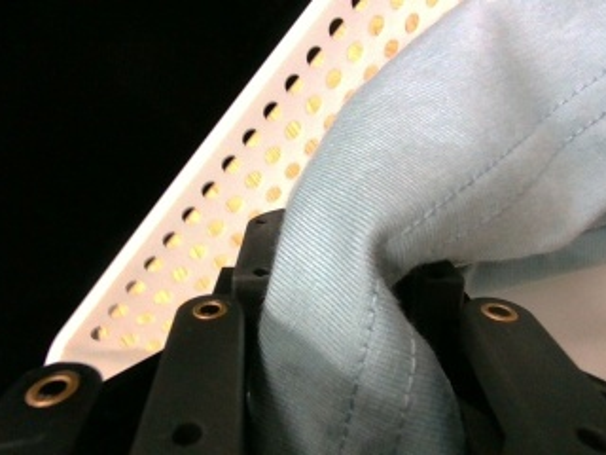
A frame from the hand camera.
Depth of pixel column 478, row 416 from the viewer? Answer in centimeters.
6.1

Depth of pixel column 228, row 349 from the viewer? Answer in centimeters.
6.5

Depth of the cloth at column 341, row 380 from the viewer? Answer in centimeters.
6.5

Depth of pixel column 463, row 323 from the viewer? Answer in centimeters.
7.4

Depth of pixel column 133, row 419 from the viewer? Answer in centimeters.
6.4

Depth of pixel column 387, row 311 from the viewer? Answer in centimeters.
6.6

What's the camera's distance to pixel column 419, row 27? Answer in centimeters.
20.1

